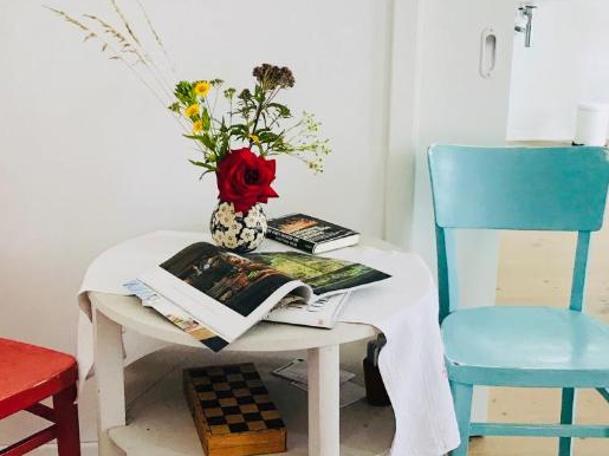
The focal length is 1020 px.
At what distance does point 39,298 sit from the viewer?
7.94 feet

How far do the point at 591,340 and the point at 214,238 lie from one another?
82 centimetres

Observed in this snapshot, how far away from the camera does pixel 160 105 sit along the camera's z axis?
2.33 m

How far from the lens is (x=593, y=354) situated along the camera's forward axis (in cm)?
209

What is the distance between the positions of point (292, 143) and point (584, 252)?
720 millimetres

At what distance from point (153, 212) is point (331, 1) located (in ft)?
2.10

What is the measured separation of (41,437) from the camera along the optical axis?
2.08m

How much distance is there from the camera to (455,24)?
2.38 metres

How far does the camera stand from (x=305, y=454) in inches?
76.0

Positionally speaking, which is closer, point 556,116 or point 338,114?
point 338,114

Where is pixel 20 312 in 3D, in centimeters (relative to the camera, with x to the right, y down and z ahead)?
(-68, 20, 243)

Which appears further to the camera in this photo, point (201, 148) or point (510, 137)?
point (510, 137)

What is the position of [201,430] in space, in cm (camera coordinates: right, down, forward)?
(-20, 39, 194)

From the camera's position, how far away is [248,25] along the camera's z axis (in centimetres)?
231

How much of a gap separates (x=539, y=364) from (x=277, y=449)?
1.81 feet

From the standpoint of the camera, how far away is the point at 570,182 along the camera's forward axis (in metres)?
2.35

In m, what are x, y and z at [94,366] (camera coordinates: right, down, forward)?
(-0.42, 0.28, 2.04)

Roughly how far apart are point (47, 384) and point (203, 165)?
1.75 ft

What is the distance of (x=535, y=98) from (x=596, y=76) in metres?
0.39

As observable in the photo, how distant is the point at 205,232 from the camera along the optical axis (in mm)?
2341

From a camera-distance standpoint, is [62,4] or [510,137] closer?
[62,4]
